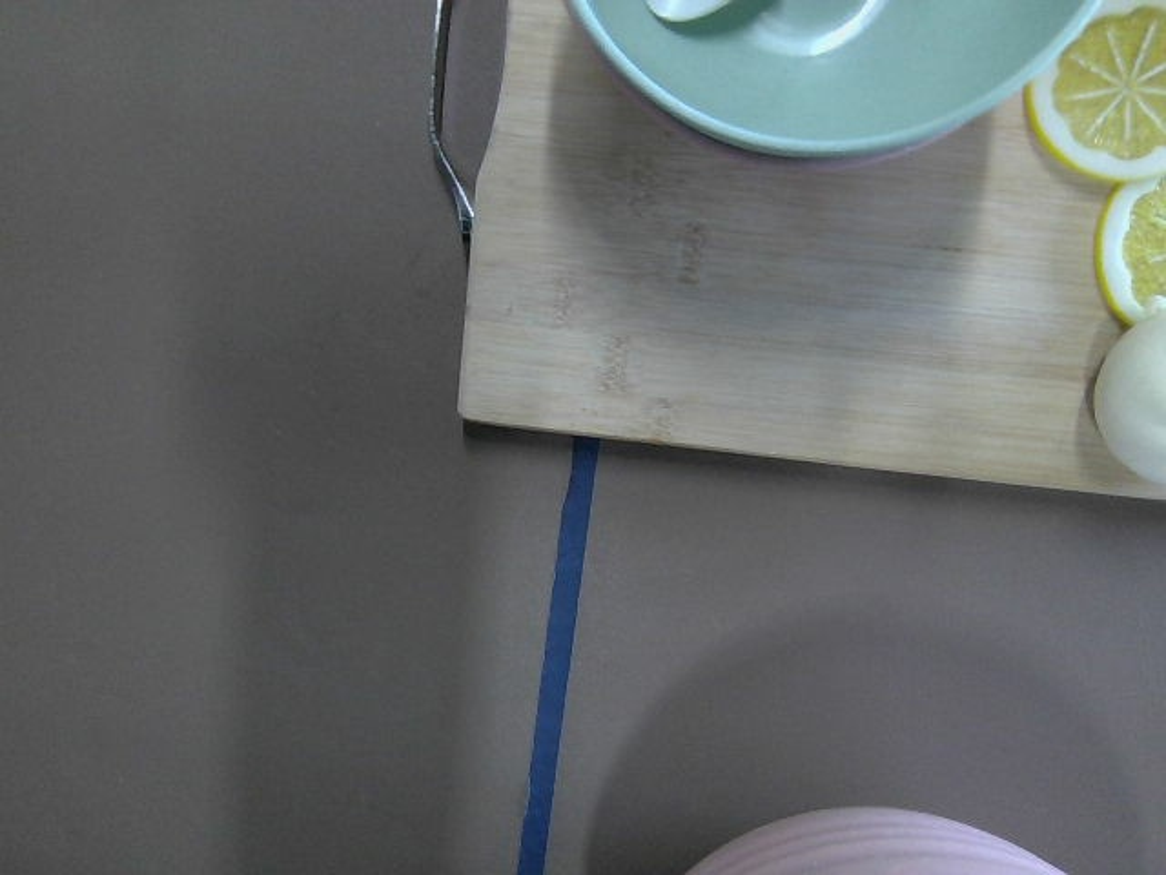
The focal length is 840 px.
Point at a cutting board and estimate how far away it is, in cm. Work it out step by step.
Position in the image: (893, 314)
Edges: (479, 207), (1094, 279)
Span in pixels = sqrt((1094 - 479)^2 + (279 - 207)^2) = 619 px
Actual span ≈ 19.9 cm
Distance = focal length * actual span / span in pixels = 840 * 19.9 / 619 = 27.0 cm
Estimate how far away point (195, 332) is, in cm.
29.7
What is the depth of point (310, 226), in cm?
29.1
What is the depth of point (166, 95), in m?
0.287
